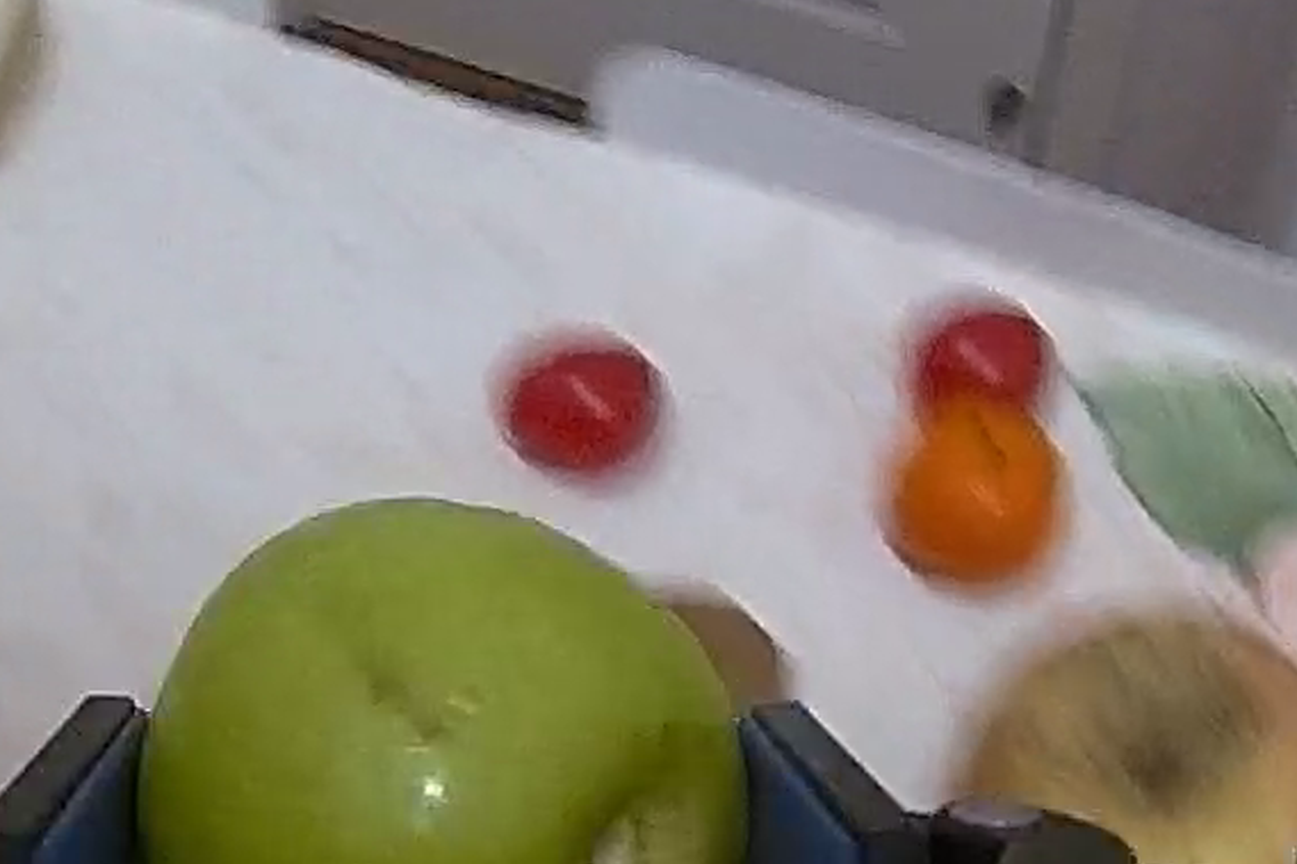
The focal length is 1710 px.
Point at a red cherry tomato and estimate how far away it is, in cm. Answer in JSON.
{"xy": [580, 406], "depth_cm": 35.8}
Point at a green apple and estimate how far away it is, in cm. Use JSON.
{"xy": [438, 767], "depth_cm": 11.3}
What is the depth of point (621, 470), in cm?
36.9
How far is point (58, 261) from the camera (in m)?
0.427
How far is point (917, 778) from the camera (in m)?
0.310
